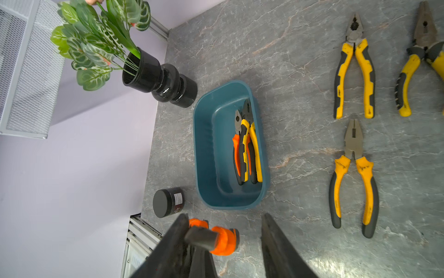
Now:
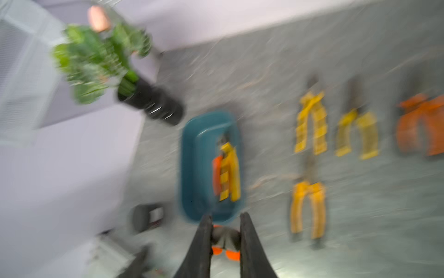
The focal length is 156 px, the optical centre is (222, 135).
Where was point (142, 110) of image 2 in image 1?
[151, 93]
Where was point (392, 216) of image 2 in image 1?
out of view
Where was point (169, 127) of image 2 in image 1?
[183, 109]
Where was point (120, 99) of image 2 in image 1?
[126, 82]
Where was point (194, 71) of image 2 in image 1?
[203, 43]
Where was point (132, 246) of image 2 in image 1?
[158, 229]
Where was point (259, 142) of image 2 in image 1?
[284, 113]
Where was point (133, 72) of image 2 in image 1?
[134, 50]
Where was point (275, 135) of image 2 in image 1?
[305, 102]
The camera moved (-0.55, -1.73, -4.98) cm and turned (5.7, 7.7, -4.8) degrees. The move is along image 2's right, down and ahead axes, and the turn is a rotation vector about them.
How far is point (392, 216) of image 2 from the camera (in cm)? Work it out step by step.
In image 1: out of view, so can't triangulate
Depth by eye: about 26.3 cm
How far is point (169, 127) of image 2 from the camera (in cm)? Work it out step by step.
In image 1: (183, 109)
Lens distortion: small
Without the rotation = (183, 109) rotated by (-5.7, -7.7, 4.8) degrees = (162, 120)
Shift in x = 162 - 169 = -7 px, too small to triangulate
Depth by eye: about 55.3 cm
